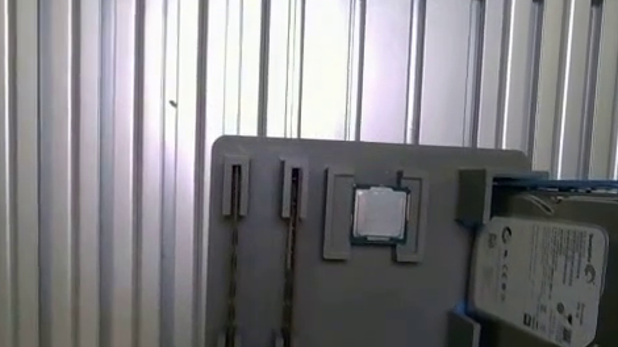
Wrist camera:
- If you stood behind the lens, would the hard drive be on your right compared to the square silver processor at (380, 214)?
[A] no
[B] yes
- [B]
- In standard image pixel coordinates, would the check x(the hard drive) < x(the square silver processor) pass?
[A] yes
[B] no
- [B]
